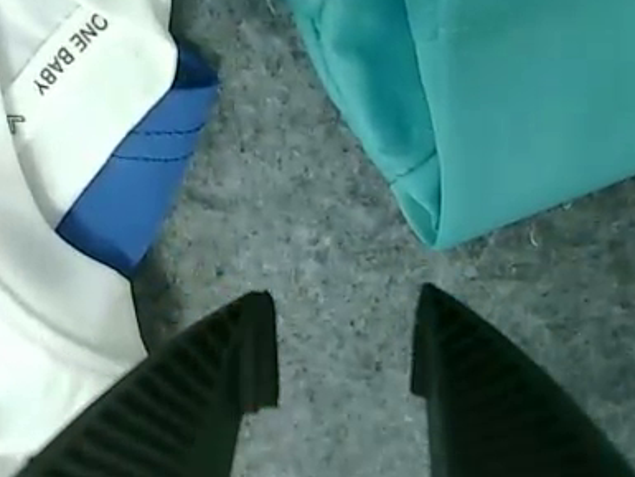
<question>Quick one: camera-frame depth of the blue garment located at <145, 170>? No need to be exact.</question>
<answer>Roughly 17cm</answer>
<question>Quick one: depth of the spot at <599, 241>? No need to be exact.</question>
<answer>Roughly 20cm</answer>
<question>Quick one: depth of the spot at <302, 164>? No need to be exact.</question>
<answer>Roughly 19cm</answer>
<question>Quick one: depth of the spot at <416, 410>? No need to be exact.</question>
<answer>Roughly 23cm</answer>
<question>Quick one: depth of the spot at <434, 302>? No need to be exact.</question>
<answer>Roughly 13cm</answer>
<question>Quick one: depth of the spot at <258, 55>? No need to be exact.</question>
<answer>Roughly 17cm</answer>
